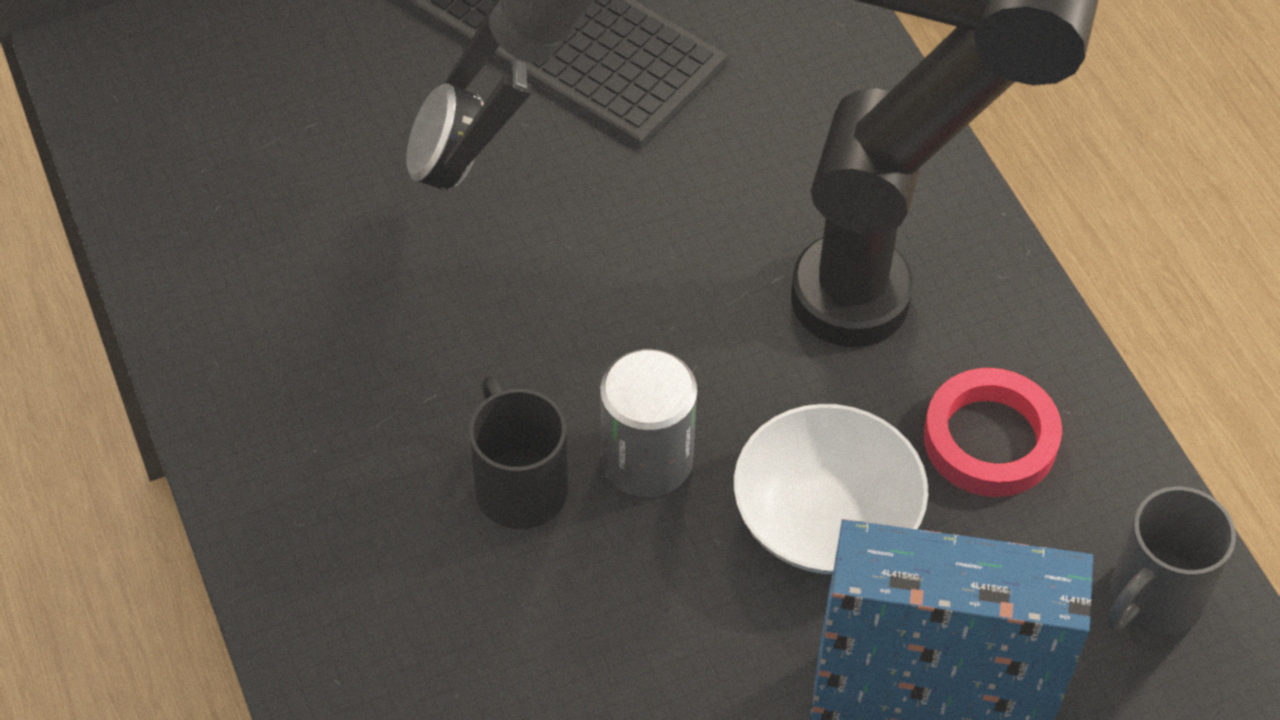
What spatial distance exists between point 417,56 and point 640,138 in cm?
23.1

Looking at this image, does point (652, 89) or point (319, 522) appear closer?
point (319, 522)

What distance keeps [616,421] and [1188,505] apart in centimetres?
43.9

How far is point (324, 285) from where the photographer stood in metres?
1.877

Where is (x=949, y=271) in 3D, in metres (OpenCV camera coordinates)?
(0.266, -0.076, 1.892)

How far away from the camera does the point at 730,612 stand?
5.596 ft

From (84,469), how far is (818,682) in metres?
1.380

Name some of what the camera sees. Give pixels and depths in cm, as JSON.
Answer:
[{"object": "box", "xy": [949, 627], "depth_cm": 149.1}, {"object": "bowl", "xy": [826, 481], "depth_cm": 176.8}]

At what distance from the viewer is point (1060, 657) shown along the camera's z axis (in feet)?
4.925

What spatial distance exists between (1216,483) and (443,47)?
1201 millimetres

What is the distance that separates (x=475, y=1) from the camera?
2.040m

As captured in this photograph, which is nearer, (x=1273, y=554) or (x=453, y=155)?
(x=453, y=155)

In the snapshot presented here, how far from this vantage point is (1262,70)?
121.49 inches

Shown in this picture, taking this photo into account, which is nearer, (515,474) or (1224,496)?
(515,474)

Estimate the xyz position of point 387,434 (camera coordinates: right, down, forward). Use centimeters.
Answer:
(-20.6, 6.1, 179.4)

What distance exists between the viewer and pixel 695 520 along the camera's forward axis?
5.746ft

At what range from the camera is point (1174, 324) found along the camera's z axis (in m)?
2.840

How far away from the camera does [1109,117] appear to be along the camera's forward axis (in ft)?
9.957
